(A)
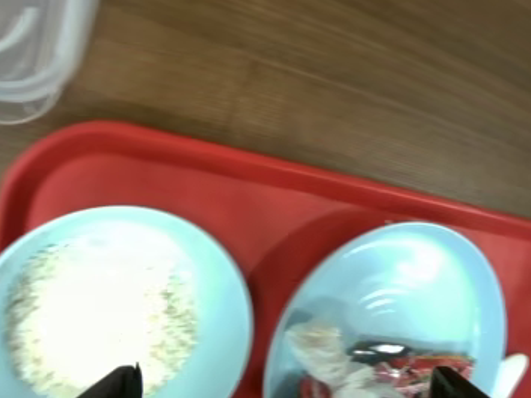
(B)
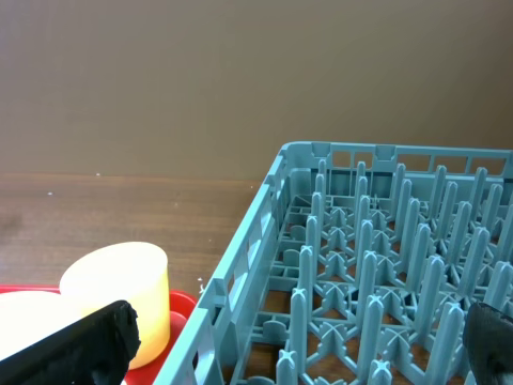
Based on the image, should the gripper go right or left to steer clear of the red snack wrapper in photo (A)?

Left

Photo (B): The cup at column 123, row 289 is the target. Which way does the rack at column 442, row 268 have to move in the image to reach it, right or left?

Left

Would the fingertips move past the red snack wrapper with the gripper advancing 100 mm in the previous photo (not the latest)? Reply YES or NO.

NO

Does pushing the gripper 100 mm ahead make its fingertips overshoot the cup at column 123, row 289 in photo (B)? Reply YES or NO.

NO

